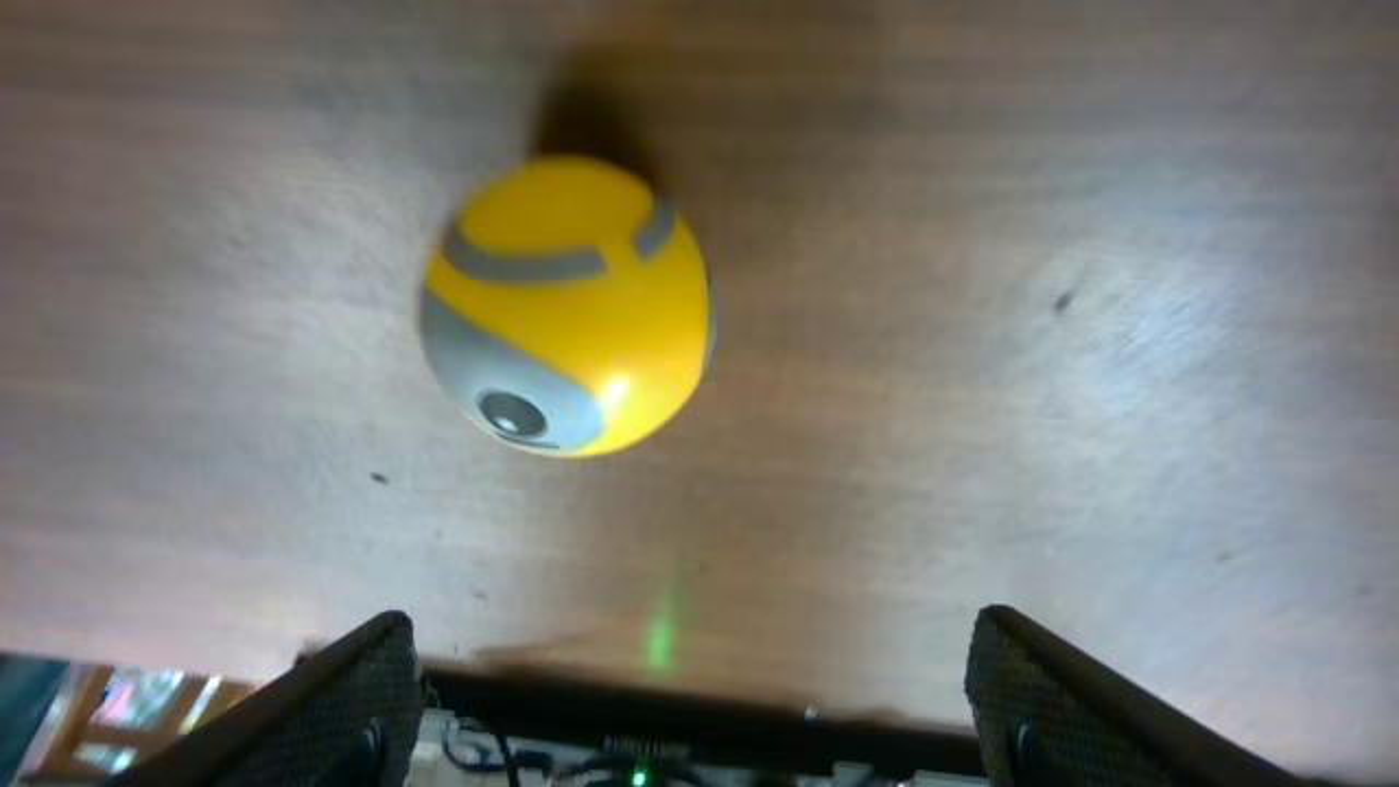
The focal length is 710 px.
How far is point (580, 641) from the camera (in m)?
0.33
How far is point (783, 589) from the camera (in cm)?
27.5
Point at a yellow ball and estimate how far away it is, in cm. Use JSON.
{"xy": [565, 318], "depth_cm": 11.7}
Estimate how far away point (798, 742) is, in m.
0.38
